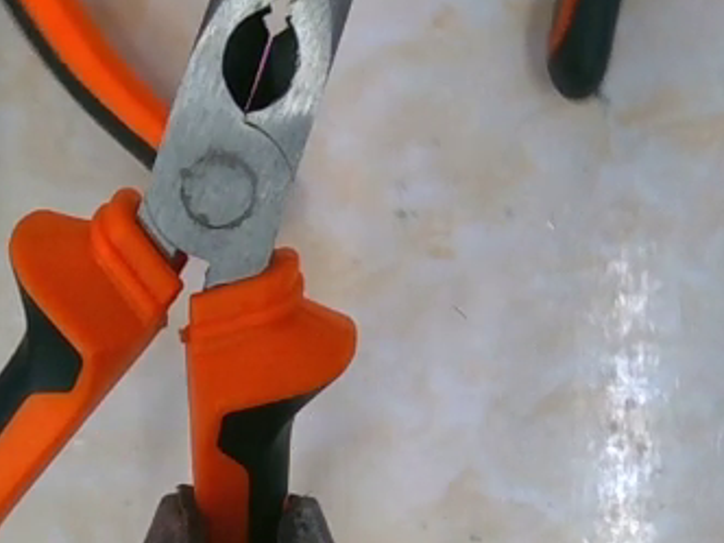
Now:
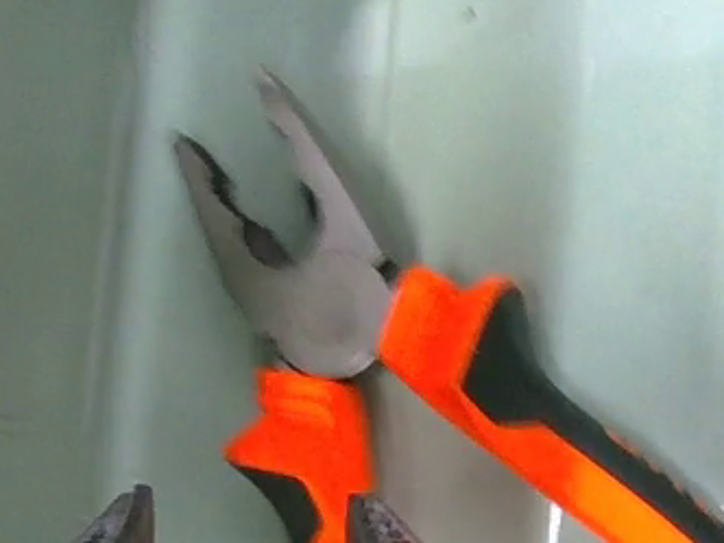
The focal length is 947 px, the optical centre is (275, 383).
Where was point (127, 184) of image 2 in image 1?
out of view
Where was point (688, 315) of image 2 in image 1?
out of view
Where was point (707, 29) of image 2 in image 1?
out of view
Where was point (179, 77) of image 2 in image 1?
out of view
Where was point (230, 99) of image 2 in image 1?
out of view
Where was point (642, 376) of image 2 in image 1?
out of view
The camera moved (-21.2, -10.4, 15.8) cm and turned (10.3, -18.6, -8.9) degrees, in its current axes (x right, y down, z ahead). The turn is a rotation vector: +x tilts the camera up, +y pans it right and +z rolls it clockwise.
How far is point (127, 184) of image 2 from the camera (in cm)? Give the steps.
Same point in image 1: out of view, so can't triangulate
Depth by eye ~ 23.6 cm
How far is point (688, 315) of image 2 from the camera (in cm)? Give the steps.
Same point in image 1: out of view, so can't triangulate
Depth by eye ~ 17.6 cm
